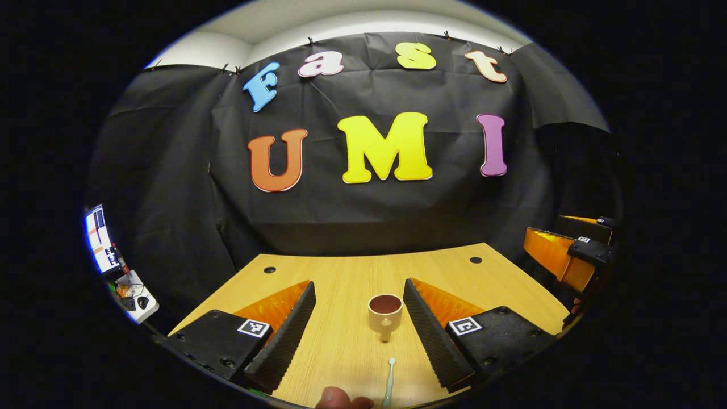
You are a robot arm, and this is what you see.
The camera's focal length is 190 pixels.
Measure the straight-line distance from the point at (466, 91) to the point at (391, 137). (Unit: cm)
48.5
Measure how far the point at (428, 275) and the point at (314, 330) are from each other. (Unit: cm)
41.9
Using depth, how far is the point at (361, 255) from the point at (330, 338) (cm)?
47.5
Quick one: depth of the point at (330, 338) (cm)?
31.0
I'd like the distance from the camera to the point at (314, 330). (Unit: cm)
33.8
